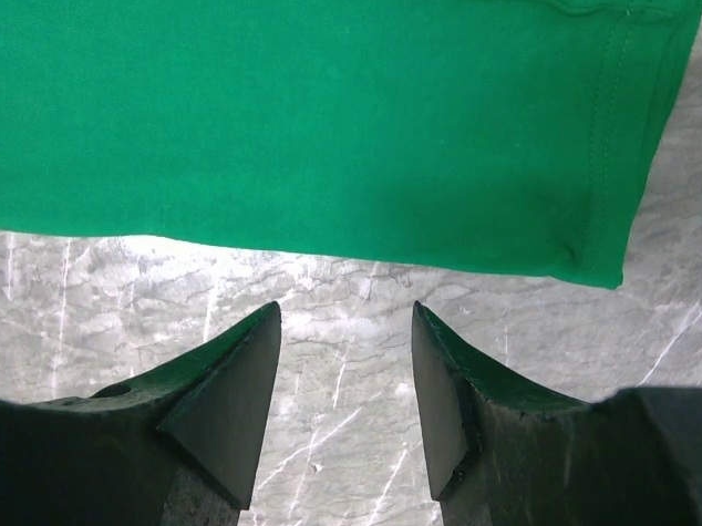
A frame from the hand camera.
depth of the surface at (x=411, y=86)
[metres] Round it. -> About 0.18 metres from the camera.
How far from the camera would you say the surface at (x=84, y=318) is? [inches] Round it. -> Somewhere near 9 inches.
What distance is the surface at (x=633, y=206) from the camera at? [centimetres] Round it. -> Its depth is about 19 centimetres.
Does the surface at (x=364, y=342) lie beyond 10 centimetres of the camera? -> Yes
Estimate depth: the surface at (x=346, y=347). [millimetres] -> Somewhere near 230 millimetres.
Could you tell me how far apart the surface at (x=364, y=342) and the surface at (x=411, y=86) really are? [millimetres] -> My estimate is 126 millimetres.
